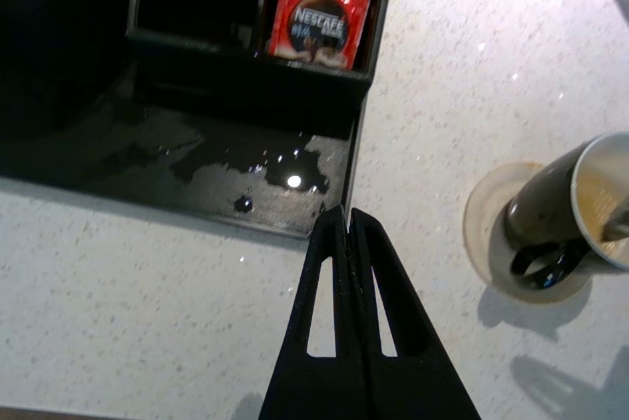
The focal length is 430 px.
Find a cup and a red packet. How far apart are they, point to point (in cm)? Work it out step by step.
Cup: at (562, 205), depth ≈ 27.2 cm
Red packet: at (317, 32), depth ≈ 31.4 cm
Difference in the image plane ≈ 20.2 cm
Depth difference = 31.4 - 27.2 = 4.2 cm
Straight-line distance = √(difference in the image plane² + depth difference²) = √(20.2² + 4.2²) = 20.6 cm
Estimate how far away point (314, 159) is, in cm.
34.2
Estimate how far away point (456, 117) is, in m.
0.371
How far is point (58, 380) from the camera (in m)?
0.297
